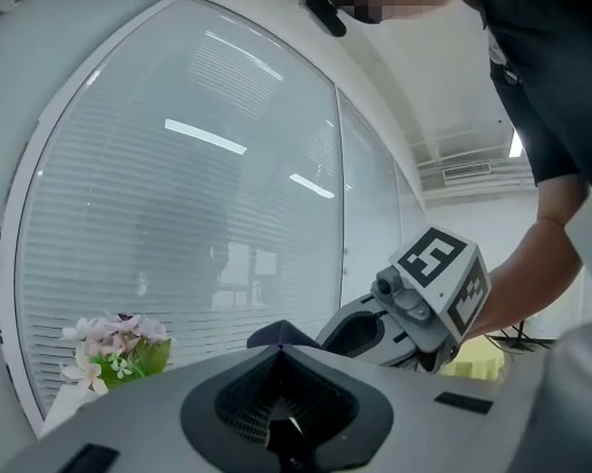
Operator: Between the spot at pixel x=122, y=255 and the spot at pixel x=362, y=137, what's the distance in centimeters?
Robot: It's about 152.8 centimetres.
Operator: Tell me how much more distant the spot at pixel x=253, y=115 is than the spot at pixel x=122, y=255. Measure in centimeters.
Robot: Close to 29.3 centimetres.
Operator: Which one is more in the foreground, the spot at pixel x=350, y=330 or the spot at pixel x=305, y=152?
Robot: That's the spot at pixel x=350, y=330.
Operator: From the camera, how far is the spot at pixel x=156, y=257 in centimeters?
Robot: It's roughly 33.5 centimetres from the lens.
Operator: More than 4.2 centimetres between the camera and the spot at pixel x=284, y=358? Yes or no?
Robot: Yes.
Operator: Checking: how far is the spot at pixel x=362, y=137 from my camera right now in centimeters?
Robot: The camera is 123.5 centimetres from the spot at pixel x=362, y=137.
